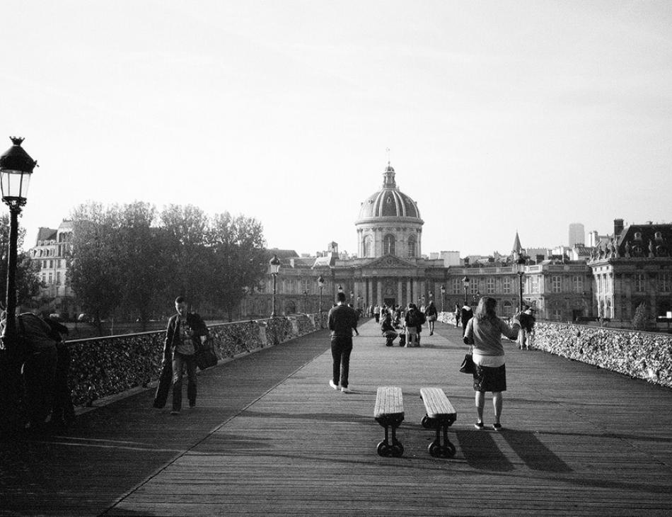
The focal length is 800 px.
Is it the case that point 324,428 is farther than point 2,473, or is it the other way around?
point 324,428

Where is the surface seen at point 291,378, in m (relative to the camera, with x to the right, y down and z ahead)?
(-1.03, 2.79, 18.72)

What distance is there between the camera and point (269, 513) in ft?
23.5

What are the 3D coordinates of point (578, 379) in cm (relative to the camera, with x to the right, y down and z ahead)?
(577, 287, 1914)

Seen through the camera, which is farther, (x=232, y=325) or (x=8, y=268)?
(x=232, y=325)

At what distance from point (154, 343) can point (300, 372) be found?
13.5 feet

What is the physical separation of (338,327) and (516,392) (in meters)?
3.82

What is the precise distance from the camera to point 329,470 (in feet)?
28.9

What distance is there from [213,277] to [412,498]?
229 feet

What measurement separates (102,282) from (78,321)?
61.0 feet

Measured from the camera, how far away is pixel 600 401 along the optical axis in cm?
1477

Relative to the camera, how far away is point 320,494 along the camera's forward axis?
777 cm

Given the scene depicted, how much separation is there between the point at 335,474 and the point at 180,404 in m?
4.92

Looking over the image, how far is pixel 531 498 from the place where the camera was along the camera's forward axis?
25.1ft

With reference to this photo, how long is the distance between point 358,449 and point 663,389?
9326 millimetres

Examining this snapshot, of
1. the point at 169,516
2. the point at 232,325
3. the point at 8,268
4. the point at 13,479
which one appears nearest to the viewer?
the point at 169,516

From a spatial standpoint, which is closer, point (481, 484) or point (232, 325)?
point (481, 484)

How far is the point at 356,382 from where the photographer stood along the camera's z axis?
17875 millimetres

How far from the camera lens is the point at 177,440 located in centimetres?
1069

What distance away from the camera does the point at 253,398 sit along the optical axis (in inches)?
591

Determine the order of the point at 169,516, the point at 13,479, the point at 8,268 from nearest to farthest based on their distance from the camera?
the point at 169,516
the point at 13,479
the point at 8,268

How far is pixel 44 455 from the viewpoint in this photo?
960cm

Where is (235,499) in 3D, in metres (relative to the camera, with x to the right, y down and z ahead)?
(-0.95, 2.28, 7.61)
